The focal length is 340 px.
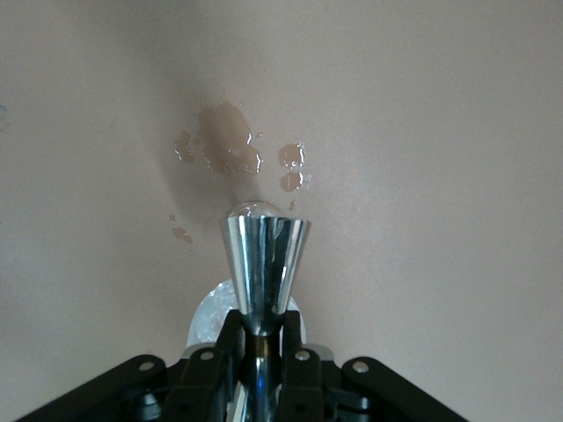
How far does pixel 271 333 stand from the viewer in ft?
0.465

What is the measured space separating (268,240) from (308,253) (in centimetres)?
23.3

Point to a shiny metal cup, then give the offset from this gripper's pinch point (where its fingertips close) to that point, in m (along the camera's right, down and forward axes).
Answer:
(262, 258), offset (0.002, -0.045, -0.028)

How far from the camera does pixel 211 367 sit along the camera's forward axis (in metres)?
0.111

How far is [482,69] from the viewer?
11.31 inches

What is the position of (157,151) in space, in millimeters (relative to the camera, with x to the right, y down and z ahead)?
(-117, -58, 311)

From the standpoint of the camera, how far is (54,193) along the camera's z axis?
1.072 feet

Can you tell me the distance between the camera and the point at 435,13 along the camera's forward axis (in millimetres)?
268

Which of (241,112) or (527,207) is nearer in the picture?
(241,112)

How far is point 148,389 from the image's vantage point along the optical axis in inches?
4.14

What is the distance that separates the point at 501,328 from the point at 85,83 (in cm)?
52.7

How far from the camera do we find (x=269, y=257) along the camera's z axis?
137mm

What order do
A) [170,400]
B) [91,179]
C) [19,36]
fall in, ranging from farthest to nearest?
[91,179]
[19,36]
[170,400]

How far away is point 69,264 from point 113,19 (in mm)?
248

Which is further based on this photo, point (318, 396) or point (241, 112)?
point (241, 112)

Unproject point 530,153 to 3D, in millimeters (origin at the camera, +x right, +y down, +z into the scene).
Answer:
(235, -59, 322)

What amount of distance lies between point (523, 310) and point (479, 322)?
53mm

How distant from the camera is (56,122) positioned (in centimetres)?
29.7
